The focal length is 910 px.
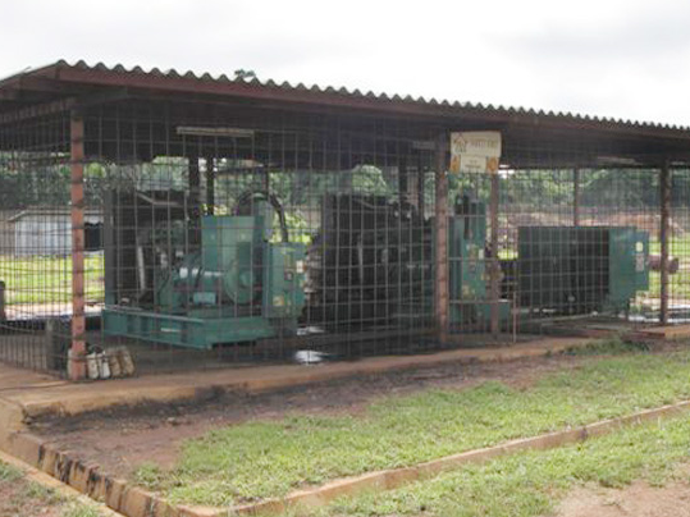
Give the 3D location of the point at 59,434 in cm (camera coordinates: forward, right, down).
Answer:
(714, -226, 140)

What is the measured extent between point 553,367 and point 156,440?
5.13 metres

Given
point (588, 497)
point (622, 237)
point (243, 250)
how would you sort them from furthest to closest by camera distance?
1. point (622, 237)
2. point (243, 250)
3. point (588, 497)

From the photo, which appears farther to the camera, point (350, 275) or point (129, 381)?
point (350, 275)

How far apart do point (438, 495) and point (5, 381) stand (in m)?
4.90

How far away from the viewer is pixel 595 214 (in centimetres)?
1699

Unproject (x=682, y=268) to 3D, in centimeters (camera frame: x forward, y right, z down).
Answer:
(2905, 1076, 31)

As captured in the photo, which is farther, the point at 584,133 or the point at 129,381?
the point at 584,133

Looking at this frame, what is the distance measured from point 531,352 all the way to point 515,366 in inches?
30.2

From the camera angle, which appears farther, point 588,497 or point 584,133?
point 584,133

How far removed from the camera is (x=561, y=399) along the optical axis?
27.6 feet

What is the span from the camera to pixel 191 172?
43.6ft

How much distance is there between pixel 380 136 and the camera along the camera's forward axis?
37.4 feet

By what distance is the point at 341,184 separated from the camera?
1365cm

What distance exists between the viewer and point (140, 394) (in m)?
8.15

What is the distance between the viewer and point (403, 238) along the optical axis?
12869mm

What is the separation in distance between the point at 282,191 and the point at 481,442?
6.74 meters

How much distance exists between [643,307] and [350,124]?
25.8ft

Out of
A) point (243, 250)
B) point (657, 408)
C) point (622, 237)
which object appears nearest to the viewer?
point (657, 408)

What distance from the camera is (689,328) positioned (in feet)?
43.7

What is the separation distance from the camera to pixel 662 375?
9.74m

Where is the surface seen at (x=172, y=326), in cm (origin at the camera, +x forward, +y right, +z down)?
(997, -191, 76)

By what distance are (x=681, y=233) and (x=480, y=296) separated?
7758 millimetres
